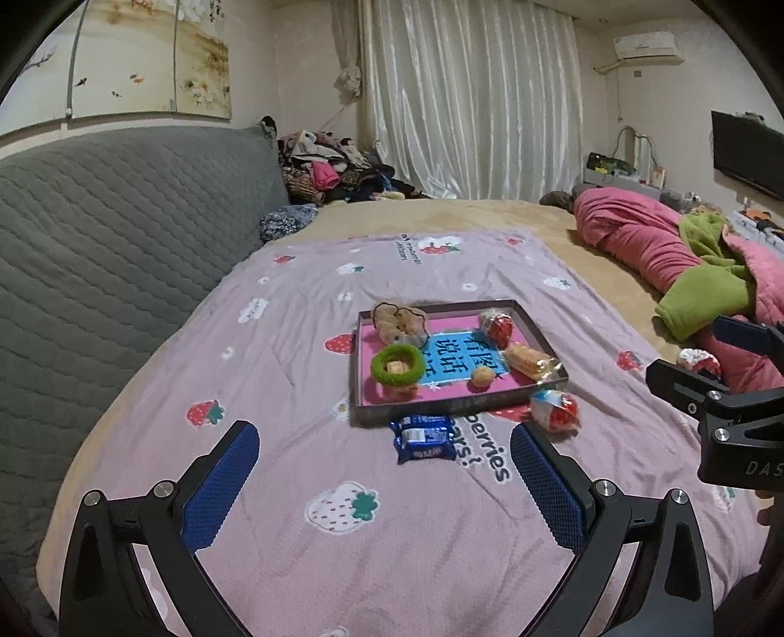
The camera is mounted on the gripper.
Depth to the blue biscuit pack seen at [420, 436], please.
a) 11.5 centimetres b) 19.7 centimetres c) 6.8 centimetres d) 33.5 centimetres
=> d
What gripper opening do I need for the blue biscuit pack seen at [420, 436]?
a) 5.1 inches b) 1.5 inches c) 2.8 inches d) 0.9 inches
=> c
